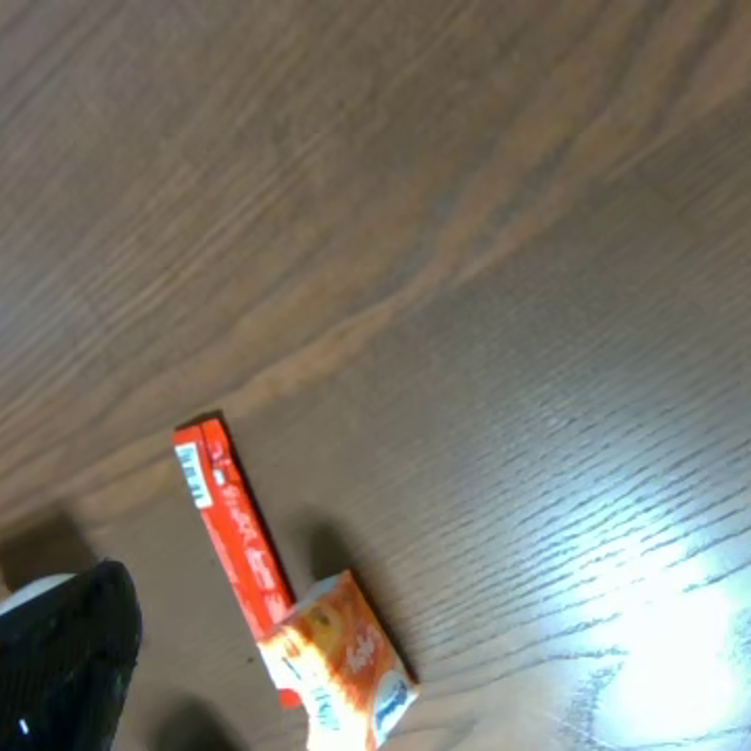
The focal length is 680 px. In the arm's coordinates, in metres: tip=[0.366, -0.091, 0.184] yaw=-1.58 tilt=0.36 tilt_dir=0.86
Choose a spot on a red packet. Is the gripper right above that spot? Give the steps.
Red packet: at (220, 491)
Going straight down, the gripper lands at: (601, 368)
Gap right in the picture: about -0.184 m
Gap up in the picture: about -0.072 m
Picture right, in the arm's axes = (cos(yaw), sin(yaw)) = (cos(-1.58), sin(-1.58)) = (-0.009, -1.000)
Picture up, in the arm's axes = (-sin(yaw), cos(yaw)) = (1.000, -0.009)
Move = gap right * picture right + gap up * picture up = -0.184 * (-0.009, -1.000) + (-0.072) * (1.000, -0.009) = (-0.070, 0.185) m
Target = tip + move = (0.366, -0.091) + (-0.070, 0.185) = (0.296, 0.094) m
Distance to move = sqrt((-0.070)^2 + 0.185^2) = 0.198 m
Lined up (within 0.02 m)? 0.198 >= 0.02, so no
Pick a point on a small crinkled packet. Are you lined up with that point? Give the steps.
Small crinkled packet: at (332, 658)
Going straight down, the gripper lands at: (601, 368)
Gap right in the picture: about -0.108 m
Gap up in the picture: about -0.128 m
Picture right, in the arm's axes = (cos(yaw), sin(yaw)) = (cos(-1.58), sin(-1.58)) = (-0.009, -1.000)
Picture up, in the arm's axes = (-sin(yaw), cos(yaw)) = (1.000, -0.009)
Move = gap right * picture right + gap up * picture up = -0.108 * (-0.009, -1.000) + (-0.128) * (1.000, -0.009) = (-0.127, 0.109) m
Target = tip + move = (0.366, -0.091) + (-0.127, 0.109) = (0.239, 0.018) m
Distance to move = sqrt((-0.127)^2 + 0.109^2) = 0.167 m
Lined up (within 0.02 m)? 0.167 >= 0.02, so no
